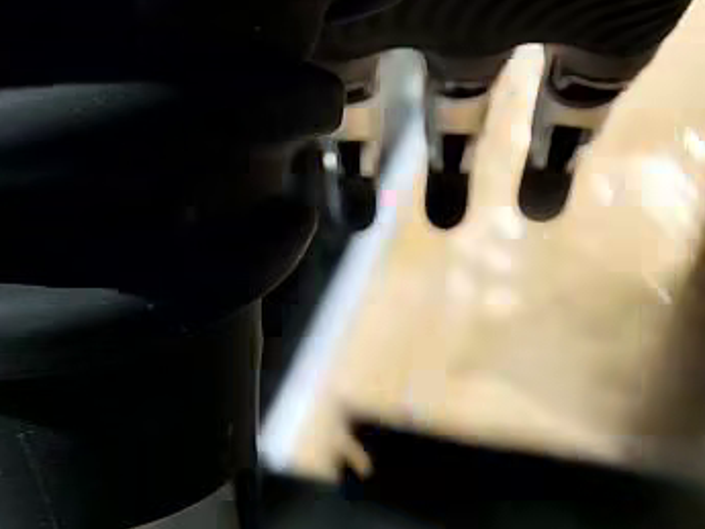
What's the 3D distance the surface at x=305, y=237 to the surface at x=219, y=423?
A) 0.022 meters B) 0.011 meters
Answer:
A
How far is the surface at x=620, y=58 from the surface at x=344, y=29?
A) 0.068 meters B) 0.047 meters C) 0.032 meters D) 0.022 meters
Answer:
B
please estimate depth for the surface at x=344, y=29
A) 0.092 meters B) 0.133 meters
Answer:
A
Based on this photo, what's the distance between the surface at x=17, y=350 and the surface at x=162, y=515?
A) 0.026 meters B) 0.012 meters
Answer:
A
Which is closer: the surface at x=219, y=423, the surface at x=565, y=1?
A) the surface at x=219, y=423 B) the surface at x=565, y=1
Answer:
A
